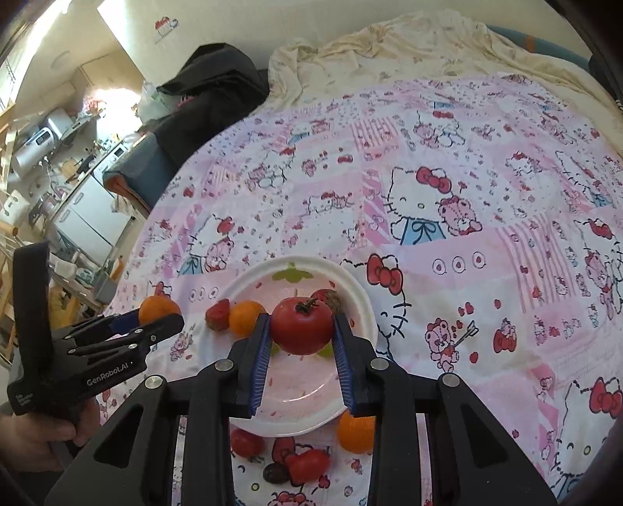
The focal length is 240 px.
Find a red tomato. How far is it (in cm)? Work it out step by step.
Location: (301, 327)
Opposite edges: (270, 325), (333, 325)
Span in the image = 333 - 270 = 63 px
True span ≈ 2.9 cm
Distance = focal length × true span / span in the image = 240 × 2.9 / 63 = 11.0 cm
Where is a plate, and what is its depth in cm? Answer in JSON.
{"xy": [295, 389], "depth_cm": 21.5}
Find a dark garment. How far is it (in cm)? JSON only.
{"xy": [210, 90], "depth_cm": 81.3}
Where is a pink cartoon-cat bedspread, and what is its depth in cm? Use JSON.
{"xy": [467, 194], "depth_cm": 23.7}
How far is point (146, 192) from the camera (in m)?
0.48
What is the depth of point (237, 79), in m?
0.83
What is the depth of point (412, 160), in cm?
30.7
